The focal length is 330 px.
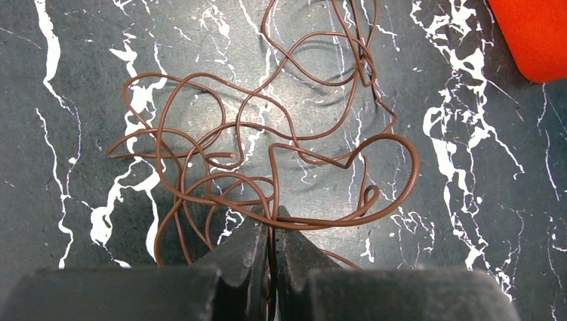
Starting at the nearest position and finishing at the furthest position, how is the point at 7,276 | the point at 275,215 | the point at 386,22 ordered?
the point at 275,215, the point at 7,276, the point at 386,22

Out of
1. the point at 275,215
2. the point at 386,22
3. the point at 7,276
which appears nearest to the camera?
the point at 275,215

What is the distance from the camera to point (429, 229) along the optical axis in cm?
22.2

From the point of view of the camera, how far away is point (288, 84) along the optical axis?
20.1 cm

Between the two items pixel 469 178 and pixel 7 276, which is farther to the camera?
pixel 469 178

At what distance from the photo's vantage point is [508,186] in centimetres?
23.8

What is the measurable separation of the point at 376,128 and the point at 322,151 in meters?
0.040

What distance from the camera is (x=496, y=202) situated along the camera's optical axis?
0.235 m

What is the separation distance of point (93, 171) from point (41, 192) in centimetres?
2.8

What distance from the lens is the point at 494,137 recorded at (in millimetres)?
236

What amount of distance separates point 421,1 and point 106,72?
0.205 meters

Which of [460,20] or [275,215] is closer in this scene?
[275,215]

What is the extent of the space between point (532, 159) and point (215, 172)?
23.1 centimetres

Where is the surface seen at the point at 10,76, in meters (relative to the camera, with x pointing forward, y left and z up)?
(0.165, 0.142, 0.043)

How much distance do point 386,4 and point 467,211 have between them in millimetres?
152

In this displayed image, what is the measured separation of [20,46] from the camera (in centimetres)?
16.7

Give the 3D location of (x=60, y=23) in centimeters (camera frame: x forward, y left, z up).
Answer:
(17.2, 11.9, 7.3)

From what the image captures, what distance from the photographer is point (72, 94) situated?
17.2 cm

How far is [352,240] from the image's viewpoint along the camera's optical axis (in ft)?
0.683

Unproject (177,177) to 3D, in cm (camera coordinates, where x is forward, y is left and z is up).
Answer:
(18.4, 6.0, -1.0)

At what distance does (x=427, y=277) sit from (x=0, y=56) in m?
0.218

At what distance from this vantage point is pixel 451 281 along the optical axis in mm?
33

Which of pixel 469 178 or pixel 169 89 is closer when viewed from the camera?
pixel 169 89
